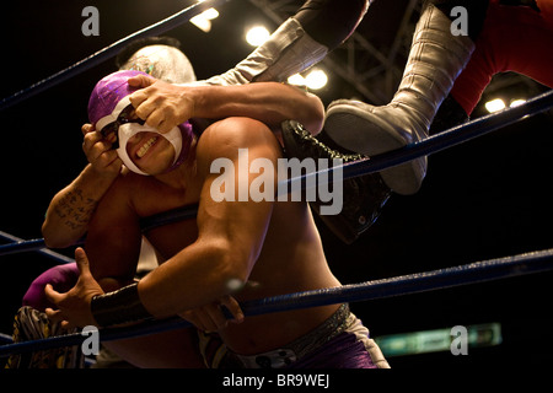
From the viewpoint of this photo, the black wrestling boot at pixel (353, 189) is 165.1 centimeters away.
